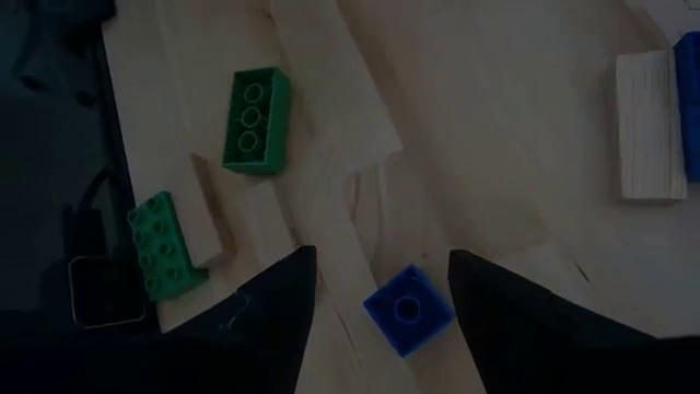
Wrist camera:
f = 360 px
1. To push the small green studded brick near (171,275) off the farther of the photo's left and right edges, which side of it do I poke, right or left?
left
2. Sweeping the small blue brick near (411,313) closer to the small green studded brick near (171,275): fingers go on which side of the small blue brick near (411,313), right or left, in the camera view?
right
